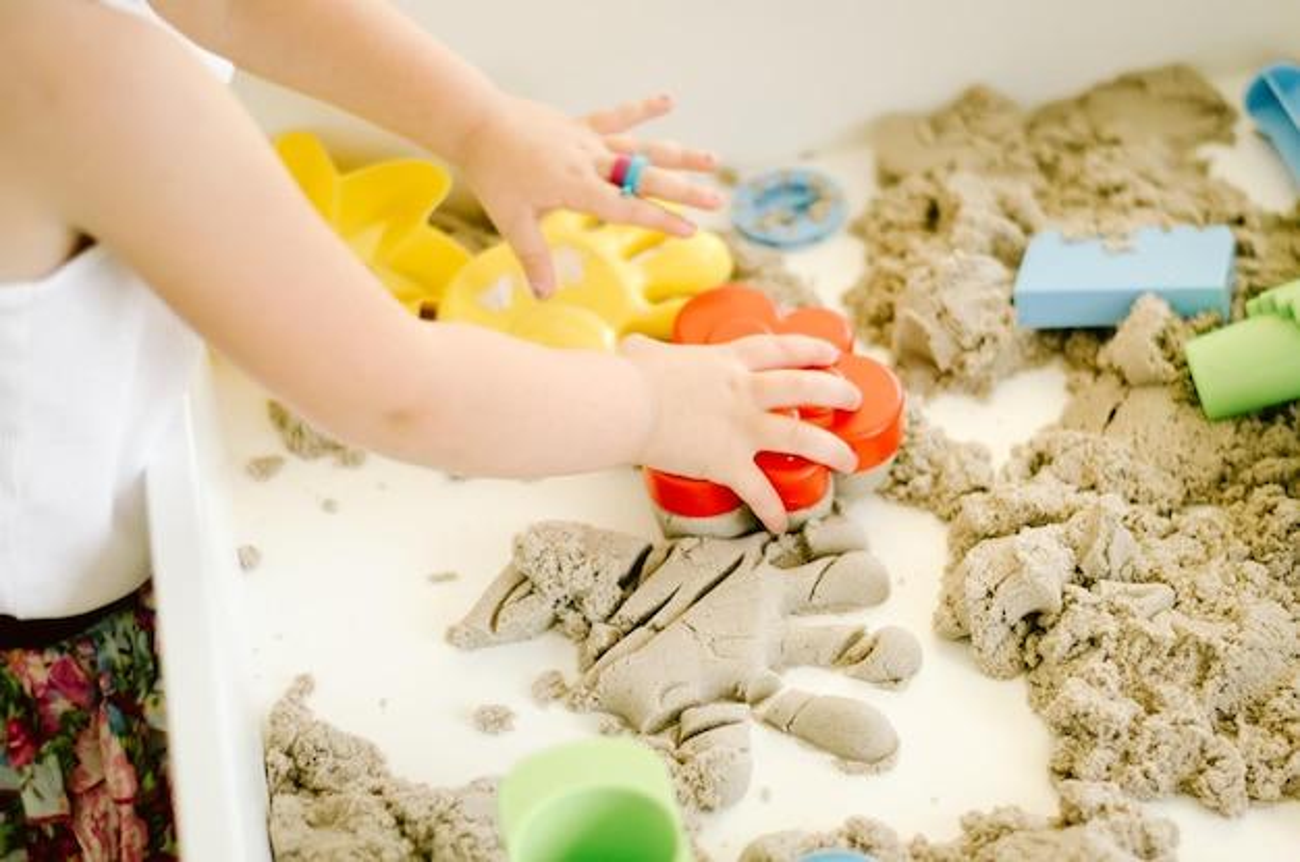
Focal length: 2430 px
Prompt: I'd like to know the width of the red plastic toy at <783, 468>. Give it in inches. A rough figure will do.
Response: 4

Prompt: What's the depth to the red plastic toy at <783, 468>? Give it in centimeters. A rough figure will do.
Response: 94

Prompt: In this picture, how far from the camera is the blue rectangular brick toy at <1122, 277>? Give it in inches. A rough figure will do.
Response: 40

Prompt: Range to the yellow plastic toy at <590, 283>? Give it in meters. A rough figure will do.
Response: 1.04

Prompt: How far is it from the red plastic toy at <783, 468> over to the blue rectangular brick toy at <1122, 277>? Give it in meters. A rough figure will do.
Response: 0.18

